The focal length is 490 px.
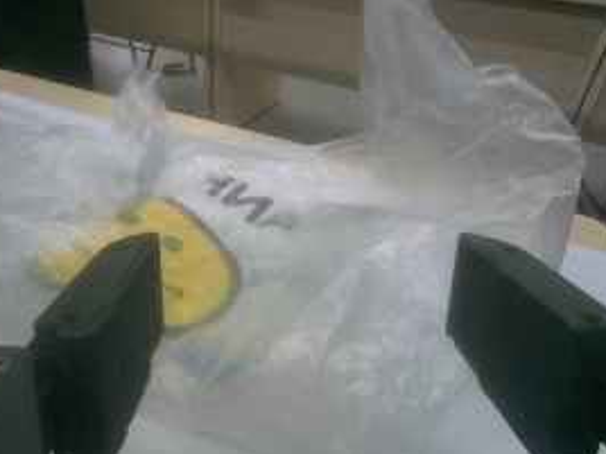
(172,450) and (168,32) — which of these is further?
(168,32)

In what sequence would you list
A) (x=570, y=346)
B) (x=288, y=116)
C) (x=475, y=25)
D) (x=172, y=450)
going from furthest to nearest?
(x=288, y=116) > (x=475, y=25) > (x=172, y=450) > (x=570, y=346)

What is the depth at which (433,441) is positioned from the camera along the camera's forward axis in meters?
0.247

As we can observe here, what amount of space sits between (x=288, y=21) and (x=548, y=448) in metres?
1.729

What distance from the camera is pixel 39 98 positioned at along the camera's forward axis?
588 millimetres

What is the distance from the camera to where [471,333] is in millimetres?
96

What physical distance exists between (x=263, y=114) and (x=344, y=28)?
0.763 m

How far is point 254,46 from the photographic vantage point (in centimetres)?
174.1

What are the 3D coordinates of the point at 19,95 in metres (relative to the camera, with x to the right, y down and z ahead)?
(-0.358, -0.166, 0.591)

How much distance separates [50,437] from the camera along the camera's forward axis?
0.067 metres

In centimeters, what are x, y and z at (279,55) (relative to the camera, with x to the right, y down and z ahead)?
(-8.6, -60.2, 172.5)

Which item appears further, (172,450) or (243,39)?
(243,39)

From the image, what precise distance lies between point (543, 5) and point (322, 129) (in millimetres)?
1013

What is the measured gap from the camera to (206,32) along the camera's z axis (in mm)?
1753

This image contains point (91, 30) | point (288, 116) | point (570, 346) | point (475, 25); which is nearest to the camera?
point (570, 346)

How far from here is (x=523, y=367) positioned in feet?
0.266

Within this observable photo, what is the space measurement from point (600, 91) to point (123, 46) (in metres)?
2.394

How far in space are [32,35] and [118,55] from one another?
4.472 ft

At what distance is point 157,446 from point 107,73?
2.609m

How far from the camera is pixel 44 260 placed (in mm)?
239

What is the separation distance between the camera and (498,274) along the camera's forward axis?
0.286 ft

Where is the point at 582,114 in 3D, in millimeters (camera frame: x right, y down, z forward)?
(783, -318, 1450)
